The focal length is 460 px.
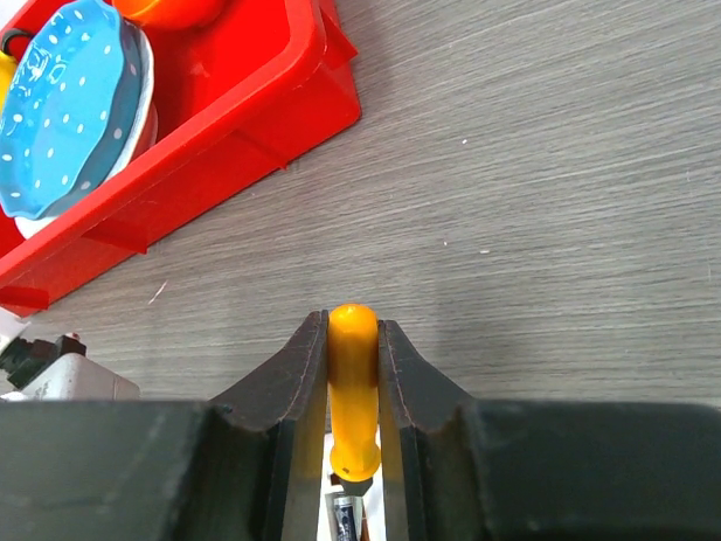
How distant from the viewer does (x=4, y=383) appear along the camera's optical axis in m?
0.448

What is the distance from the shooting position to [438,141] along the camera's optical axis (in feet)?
0.841

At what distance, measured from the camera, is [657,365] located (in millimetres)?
180

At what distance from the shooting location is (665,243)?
18.9cm

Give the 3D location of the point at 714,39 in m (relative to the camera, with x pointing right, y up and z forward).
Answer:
(0.154, 0.101, 0.198)

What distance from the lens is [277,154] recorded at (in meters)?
0.290

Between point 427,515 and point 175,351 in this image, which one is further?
point 175,351

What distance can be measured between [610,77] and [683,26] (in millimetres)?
34

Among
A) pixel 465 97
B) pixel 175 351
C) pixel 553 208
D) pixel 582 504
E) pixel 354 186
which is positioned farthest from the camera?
pixel 175 351

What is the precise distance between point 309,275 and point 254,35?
212mm

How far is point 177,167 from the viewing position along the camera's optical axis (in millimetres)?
262

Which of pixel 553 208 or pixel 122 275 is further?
pixel 122 275

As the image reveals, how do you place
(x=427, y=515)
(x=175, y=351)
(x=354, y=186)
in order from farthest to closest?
(x=175, y=351)
(x=354, y=186)
(x=427, y=515)

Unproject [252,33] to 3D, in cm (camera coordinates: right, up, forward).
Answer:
(-8.6, 18.9, 36.4)

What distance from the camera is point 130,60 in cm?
34.1

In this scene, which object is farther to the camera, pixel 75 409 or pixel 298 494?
pixel 298 494

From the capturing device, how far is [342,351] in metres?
0.127

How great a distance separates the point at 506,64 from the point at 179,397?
294 mm

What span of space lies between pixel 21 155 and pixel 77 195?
0.445 feet

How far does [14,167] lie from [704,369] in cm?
52.9

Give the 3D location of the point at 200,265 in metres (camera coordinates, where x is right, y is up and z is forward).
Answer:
(-0.118, 0.003, 0.336)

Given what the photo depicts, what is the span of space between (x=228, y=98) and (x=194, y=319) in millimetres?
162

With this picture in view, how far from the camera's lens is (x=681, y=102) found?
0.198m
